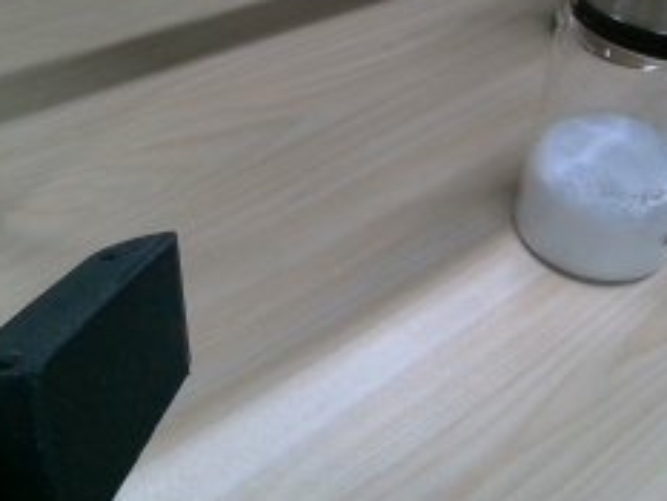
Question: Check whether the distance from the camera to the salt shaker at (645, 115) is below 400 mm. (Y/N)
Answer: Y

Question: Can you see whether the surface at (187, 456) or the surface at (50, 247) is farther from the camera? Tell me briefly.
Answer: That's the surface at (50, 247).

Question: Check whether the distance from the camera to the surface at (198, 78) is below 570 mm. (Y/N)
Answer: Y

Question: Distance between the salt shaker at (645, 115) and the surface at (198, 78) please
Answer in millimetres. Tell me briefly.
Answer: Estimated: 194 mm.

